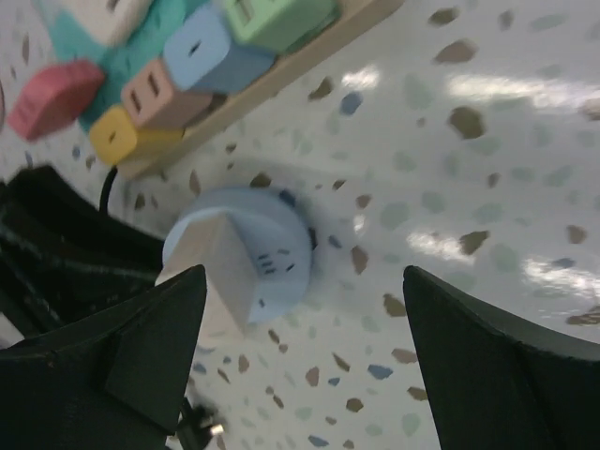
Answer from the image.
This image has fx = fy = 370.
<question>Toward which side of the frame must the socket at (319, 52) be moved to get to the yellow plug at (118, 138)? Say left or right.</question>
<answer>left</answer>
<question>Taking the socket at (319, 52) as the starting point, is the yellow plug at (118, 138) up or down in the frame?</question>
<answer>down</answer>
